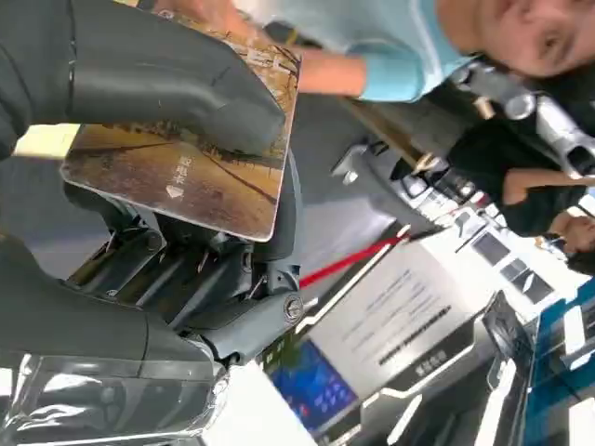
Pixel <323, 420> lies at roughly 24.1 feet from the camera.
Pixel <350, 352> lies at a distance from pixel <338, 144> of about 16.6 feet.
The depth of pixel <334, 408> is 23.9 feet.
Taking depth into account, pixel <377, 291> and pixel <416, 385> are 5.2 feet apart.
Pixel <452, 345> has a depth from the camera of 20.5 feet.
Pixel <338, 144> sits 10.0 feet from the camera.
